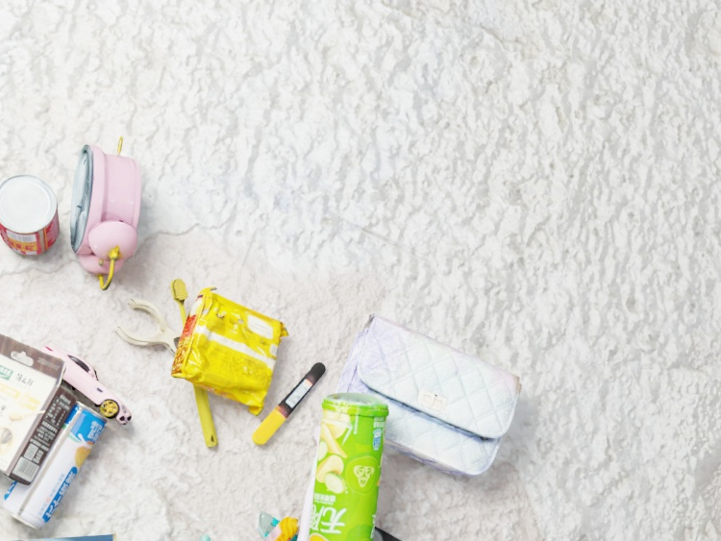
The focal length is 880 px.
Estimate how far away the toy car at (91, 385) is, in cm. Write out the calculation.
Opposite edges: (46, 346), (125, 424)
Real size ≈ 12.0 cm
Apparent size = sqrt((125 - 46)^2 + (424 - 346)^2) = 111 px
Distance from the camera = focal length * real size / apparent size = 880 * 12.0 / 111 = 95.1 cm
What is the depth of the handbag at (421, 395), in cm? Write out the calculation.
Opposite edges: (344, 364), (505, 434)
Real size ≈ 19.8 cm
Apparent size = sqrt((505 - 344)^2 + (434 - 364)^2) = 176 px
Distance from the camera = focal length * real size / apparent size = 880 * 19.8 / 176 = 99.0 cm
